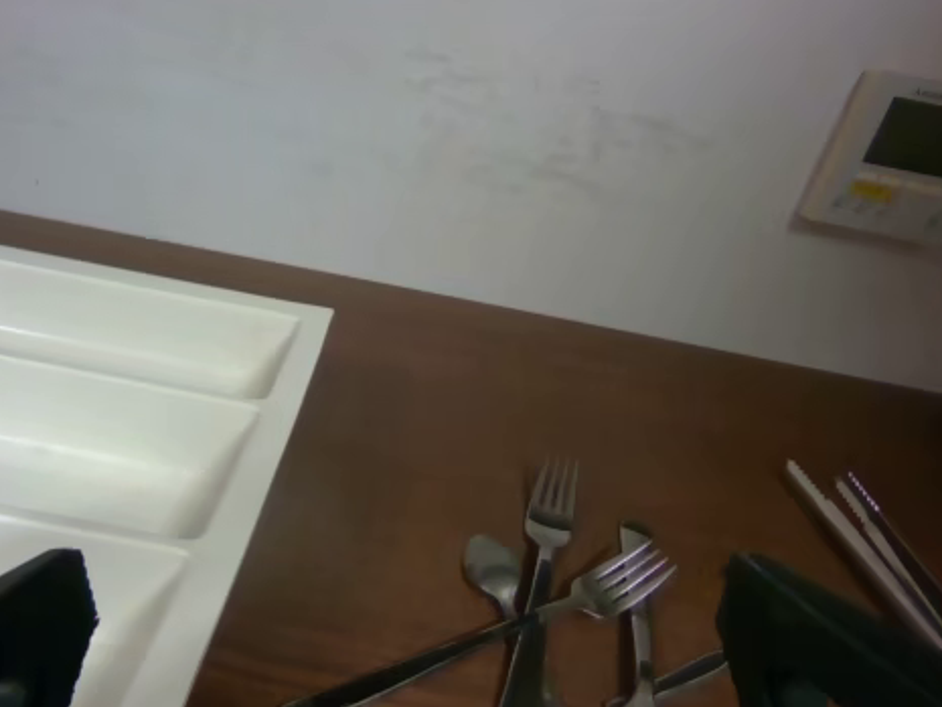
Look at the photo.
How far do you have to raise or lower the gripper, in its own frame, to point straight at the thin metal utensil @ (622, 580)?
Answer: The gripper should go 7.2 inches down.
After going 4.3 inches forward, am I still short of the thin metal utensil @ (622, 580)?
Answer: yes
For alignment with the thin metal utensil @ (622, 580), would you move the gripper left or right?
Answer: Going by the photo, right.
